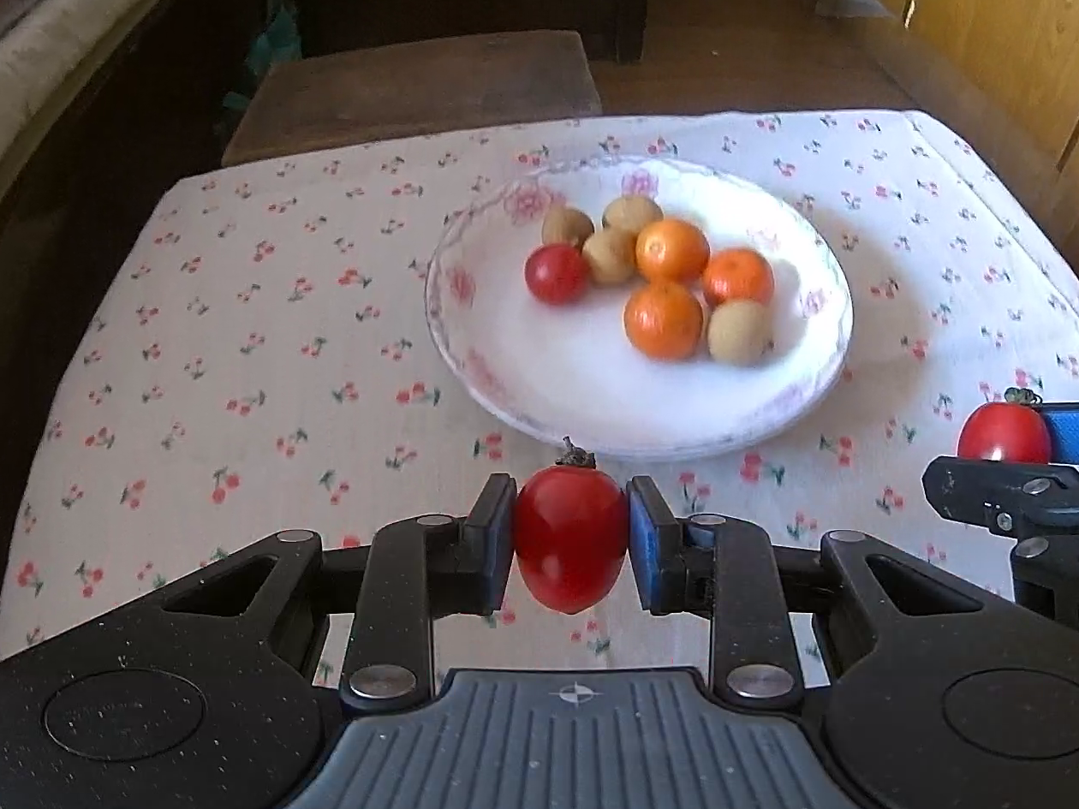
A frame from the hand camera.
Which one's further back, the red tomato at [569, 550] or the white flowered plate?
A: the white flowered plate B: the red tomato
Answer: A: the white flowered plate
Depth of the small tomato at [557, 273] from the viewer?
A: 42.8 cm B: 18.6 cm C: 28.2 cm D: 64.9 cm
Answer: C: 28.2 cm
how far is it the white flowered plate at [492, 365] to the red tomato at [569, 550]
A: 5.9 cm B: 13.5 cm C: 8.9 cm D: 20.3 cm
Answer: B: 13.5 cm
